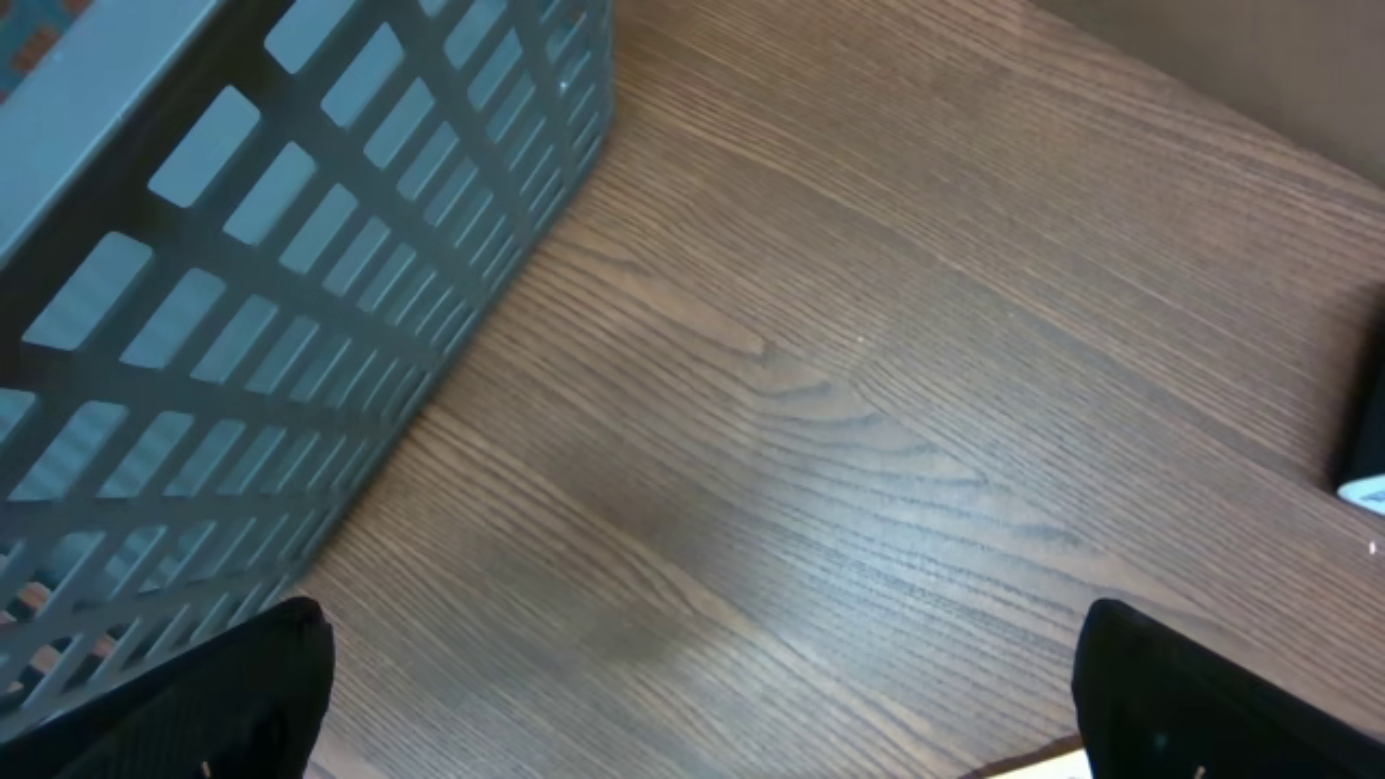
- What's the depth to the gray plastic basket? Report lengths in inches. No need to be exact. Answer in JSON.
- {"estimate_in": 7}
